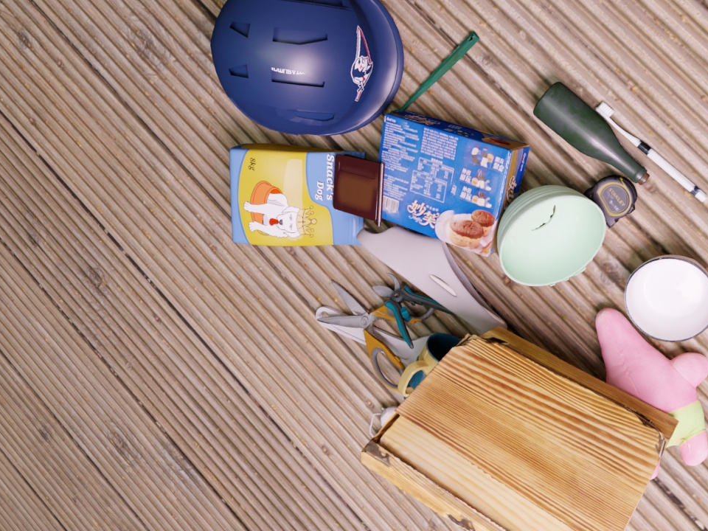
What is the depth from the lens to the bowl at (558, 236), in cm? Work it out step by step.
Edge pixels: (496, 235), (605, 235)
Actual size parallel to the image plane ~ 14.8 cm
Size in pixels = 605 - 496 = 109 px
Focal length ~ 680 px
Distance = focal length * actual size / size in pixels = 680 * 14.8 / 109 = 92.3 cm
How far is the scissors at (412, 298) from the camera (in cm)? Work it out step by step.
Edge pixels: (372, 287), (453, 314)
Actual size parallel to the image plane ~ 13.2 cm
Size in pixels = sqrt((453 - 372)**2 + (314 - 287)**2) = 85 px
Distance = focal length * actual size / size in pixels = 680 * 13.2 / 85 = 105.6 cm
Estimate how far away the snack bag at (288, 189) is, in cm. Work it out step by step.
Edge pixels: (231, 220), (364, 220)
Actual size parallel to the image plane ~ 21.2 cm
Size in pixels = 364 - 231 = 133 px
Distance = focal length * actual size / size in pixels = 680 * 21.2 / 133 = 108.4 cm
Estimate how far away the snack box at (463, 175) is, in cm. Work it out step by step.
Edge pixels: (379, 149), (519, 189)
Actual size parallel to the image plane ~ 21.0 cm
Size in pixels = sqrt((519 - 379)**2 + (189 - 149)**2) = 146 px
Distance = focal length * actual size / size in pixels = 680 * 21.0 / 146 = 97.8 cm
